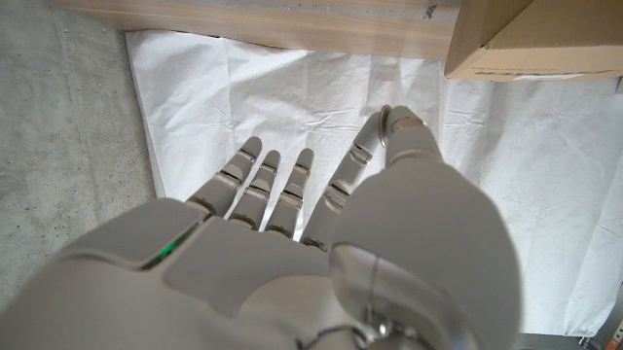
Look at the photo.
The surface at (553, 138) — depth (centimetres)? 64.3 cm.
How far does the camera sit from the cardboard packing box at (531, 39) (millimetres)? 158 mm.
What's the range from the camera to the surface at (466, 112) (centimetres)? 63.7 cm.
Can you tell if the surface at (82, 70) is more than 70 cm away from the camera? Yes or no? No.
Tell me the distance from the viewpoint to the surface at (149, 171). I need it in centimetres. 66.9 cm.
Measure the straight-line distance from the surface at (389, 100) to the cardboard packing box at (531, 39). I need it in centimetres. 47.6 cm.
